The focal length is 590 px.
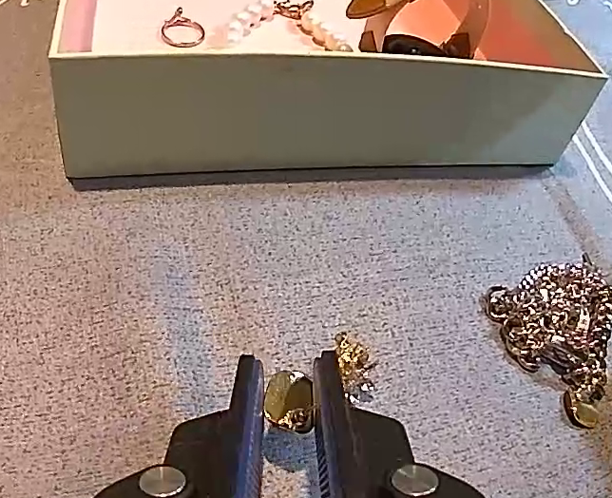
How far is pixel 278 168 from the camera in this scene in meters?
0.201

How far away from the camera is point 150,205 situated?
0.182 meters

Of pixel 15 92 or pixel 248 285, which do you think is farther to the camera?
pixel 15 92

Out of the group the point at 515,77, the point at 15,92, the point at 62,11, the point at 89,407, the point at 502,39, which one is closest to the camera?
the point at 89,407

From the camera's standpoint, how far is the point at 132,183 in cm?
18.6

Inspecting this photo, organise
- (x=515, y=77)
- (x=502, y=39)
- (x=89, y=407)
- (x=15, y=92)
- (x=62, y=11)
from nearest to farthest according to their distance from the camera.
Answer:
(x=89, y=407), (x=62, y=11), (x=515, y=77), (x=15, y=92), (x=502, y=39)

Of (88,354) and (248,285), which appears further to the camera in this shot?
(248,285)

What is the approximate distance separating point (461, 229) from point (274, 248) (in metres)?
0.068

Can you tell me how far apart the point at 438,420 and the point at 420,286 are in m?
0.045

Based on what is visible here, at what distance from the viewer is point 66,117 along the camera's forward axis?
16.3cm

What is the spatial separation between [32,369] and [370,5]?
0.180 meters

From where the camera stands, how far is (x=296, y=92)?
0.578 ft

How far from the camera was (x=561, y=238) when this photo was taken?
209 mm

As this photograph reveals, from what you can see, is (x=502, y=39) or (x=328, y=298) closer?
(x=328, y=298)

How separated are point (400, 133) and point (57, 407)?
0.465ft

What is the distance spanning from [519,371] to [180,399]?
0.100 metres

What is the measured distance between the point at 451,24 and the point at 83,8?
7.59 inches

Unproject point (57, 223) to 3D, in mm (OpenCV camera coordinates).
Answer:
(-78, -7, 171)

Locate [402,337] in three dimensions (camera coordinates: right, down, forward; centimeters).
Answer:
(2.8, 2.6, 16.8)

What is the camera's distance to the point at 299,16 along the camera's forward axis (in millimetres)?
267

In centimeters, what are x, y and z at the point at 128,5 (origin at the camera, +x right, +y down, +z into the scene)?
(-8.5, -11.6, 25.3)

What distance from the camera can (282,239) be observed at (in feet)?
0.599

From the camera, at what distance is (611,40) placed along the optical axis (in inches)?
12.97
